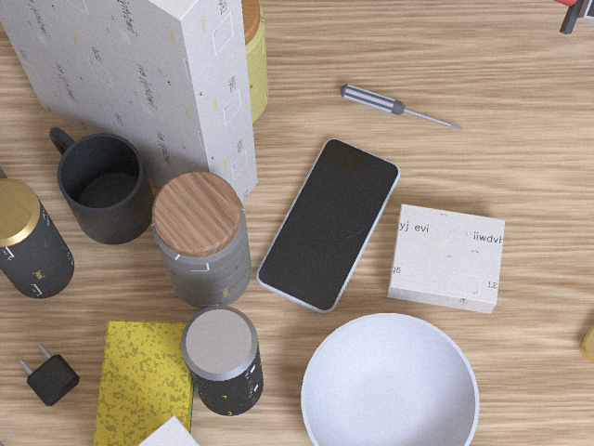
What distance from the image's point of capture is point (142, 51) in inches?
26.21

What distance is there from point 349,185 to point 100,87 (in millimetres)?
233

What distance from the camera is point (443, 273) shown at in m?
0.848

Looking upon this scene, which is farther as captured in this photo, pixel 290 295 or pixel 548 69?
pixel 548 69

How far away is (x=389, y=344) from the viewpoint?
2.757 feet

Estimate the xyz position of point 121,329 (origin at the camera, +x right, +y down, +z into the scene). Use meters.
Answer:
(-0.138, 0.084, 0.832)

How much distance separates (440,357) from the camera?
82.8 cm

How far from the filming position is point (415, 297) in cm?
86.0

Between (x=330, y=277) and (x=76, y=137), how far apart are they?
0.257m

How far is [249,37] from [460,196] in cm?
23.5

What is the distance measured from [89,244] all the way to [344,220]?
0.216 metres

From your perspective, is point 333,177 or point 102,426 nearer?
point 102,426

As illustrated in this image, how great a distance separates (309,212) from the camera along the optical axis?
0.890 m

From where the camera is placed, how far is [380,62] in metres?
0.951

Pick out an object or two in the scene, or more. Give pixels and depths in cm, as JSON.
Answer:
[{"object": "phone", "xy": [328, 226], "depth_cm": 88.6}, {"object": "can", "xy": [32, 243], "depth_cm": 76.7}]

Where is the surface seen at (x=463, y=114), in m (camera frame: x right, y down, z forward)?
(0.147, -0.095, 0.932)

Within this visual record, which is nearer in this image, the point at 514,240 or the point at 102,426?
the point at 102,426

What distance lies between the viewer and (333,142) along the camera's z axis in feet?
2.997
